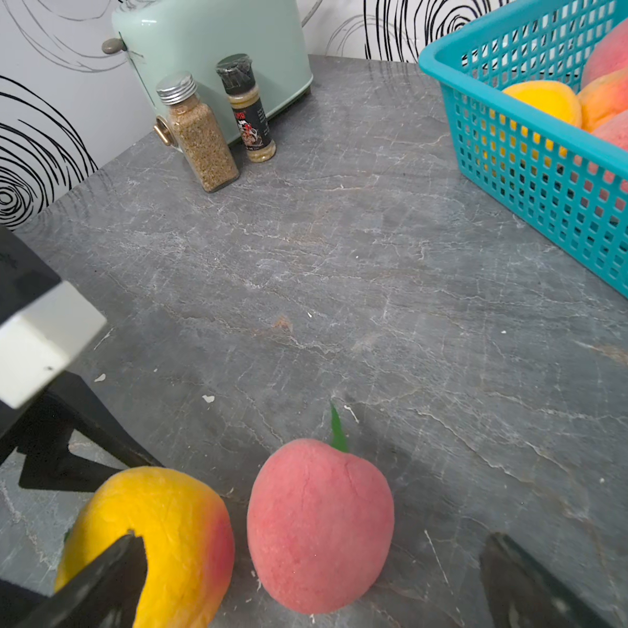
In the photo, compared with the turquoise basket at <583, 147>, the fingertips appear lower.
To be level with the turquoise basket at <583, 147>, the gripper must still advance 5.9 in.
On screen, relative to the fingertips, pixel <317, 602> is lower.
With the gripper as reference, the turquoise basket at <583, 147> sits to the right.
